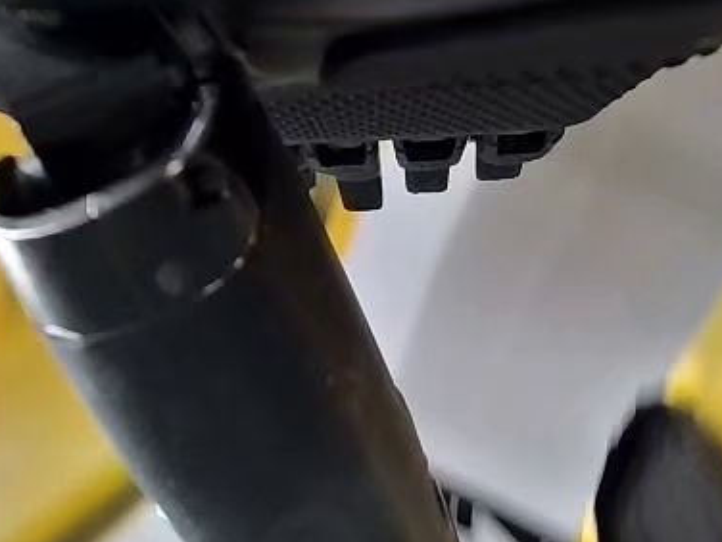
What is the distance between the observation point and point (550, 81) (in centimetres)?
6.5

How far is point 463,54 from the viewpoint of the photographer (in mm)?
60

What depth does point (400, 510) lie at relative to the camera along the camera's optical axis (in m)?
0.065

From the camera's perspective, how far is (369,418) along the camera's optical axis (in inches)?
2.39

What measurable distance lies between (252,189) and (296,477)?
1.18 inches

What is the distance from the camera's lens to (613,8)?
5.5 centimetres

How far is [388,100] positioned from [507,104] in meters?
0.014

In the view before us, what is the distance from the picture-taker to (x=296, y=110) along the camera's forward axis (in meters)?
0.074

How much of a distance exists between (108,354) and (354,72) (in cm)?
3.7

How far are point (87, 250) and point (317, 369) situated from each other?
2.3 centimetres

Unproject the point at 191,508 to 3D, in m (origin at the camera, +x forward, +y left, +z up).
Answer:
(0.060, 0.019, -0.026)

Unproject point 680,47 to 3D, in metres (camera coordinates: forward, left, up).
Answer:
(0.059, -0.031, 0.021)

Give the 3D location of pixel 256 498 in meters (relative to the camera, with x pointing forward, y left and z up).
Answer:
(0.060, 0.011, -0.025)

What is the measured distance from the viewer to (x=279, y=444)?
0.058m

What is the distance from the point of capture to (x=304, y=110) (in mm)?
74

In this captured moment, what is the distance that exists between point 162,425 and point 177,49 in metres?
0.034

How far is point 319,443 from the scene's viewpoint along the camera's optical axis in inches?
2.31
